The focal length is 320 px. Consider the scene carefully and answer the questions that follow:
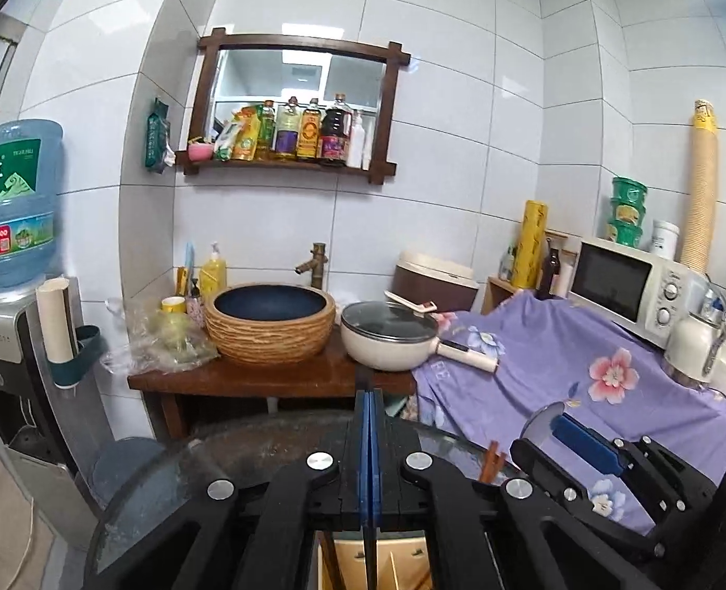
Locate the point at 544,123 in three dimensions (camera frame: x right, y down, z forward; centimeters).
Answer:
(83.8, -82.1, 116.3)

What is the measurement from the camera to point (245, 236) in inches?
42.64

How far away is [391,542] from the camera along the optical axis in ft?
0.790

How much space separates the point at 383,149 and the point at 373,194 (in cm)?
17.5

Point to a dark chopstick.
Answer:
(334, 569)

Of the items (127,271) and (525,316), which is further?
(525,316)

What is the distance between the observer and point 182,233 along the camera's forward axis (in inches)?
40.22

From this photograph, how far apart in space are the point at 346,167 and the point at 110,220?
2.425ft

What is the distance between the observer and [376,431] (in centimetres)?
9.4

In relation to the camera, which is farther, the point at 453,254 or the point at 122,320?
the point at 453,254

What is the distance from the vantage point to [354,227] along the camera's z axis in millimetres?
1163

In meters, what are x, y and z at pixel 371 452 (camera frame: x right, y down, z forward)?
(0.002, 0.046, 0.085)

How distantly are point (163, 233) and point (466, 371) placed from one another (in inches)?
41.74

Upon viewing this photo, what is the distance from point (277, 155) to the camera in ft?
3.123

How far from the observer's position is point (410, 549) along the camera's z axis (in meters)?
0.244

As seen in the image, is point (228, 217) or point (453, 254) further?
point (453, 254)

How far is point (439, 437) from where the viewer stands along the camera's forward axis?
0.624 meters

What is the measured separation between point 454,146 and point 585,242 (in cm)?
62.0
